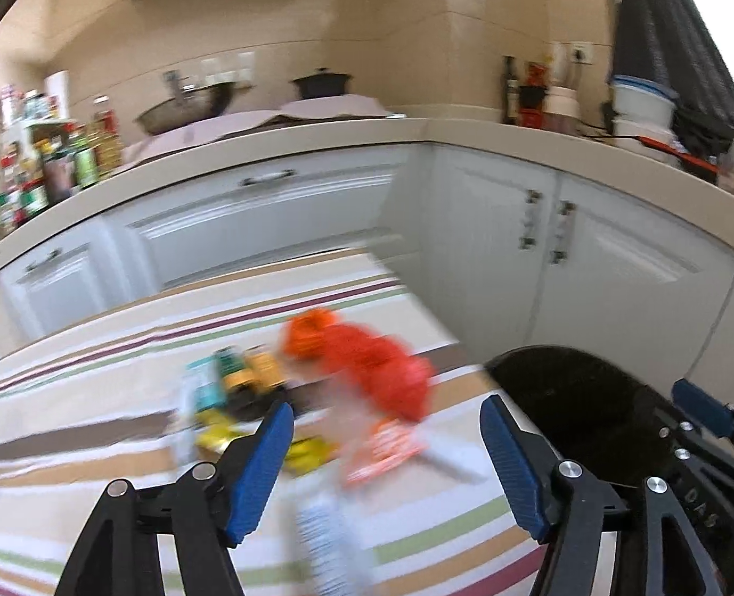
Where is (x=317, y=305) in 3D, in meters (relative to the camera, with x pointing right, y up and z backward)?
(-0.053, -0.008, -0.346)

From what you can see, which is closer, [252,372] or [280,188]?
[252,372]

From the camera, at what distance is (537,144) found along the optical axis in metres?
0.458

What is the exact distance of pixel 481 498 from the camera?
0.505 feet

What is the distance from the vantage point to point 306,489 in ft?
0.557

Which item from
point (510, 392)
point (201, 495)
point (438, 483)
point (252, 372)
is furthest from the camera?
point (510, 392)

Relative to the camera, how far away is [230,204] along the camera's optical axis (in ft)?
2.153

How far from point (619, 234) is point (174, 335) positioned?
0.618m

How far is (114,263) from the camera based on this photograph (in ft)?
1.908

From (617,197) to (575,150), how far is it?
9.6 centimetres

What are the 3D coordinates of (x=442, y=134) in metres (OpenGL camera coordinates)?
(0.174, 0.394, -0.695)

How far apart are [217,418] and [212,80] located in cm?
113.9

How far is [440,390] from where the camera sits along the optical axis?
0.757ft

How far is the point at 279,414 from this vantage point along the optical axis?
0.105 meters

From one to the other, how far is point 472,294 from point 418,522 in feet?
2.321

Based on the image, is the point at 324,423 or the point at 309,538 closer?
the point at 309,538

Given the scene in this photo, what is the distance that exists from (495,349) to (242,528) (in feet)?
2.605

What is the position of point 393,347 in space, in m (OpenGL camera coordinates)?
(0.018, -0.033, -0.216)

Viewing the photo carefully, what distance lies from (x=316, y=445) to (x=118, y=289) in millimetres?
714

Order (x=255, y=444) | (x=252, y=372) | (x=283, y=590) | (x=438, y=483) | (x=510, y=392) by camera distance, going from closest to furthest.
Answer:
(x=255, y=444) → (x=283, y=590) → (x=438, y=483) → (x=252, y=372) → (x=510, y=392)

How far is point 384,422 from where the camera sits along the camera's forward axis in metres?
0.188

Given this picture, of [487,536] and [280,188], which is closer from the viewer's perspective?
[487,536]

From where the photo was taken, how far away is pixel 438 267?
0.911 meters
